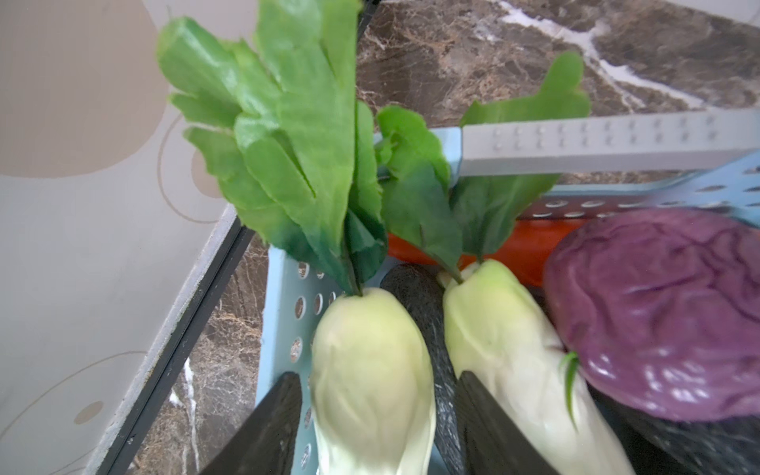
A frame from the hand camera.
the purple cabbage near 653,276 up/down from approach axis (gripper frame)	up by 0.05 m
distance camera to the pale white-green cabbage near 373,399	0.08 m
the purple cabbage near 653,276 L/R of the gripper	right
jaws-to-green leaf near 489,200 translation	right by 0.04 m, up by 0.06 m, forward by 0.03 m
